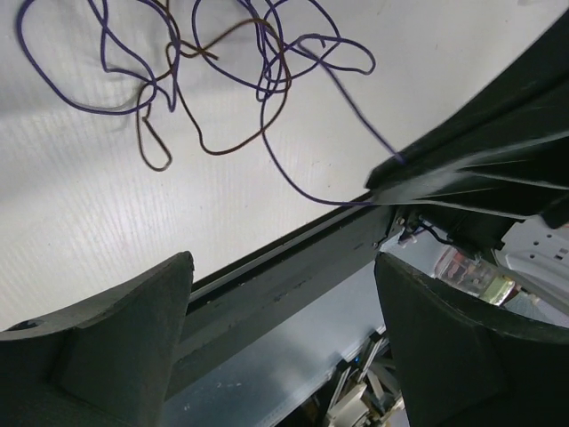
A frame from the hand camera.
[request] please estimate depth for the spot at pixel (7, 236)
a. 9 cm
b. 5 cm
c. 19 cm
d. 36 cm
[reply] c
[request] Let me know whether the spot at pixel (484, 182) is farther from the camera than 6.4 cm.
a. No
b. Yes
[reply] b
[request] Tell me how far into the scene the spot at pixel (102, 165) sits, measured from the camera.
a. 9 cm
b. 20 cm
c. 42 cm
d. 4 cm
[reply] b
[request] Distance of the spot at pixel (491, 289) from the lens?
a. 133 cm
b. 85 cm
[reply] b
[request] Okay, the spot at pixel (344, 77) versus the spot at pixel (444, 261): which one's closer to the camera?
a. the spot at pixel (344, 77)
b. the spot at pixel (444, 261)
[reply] a
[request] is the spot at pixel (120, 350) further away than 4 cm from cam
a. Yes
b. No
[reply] a
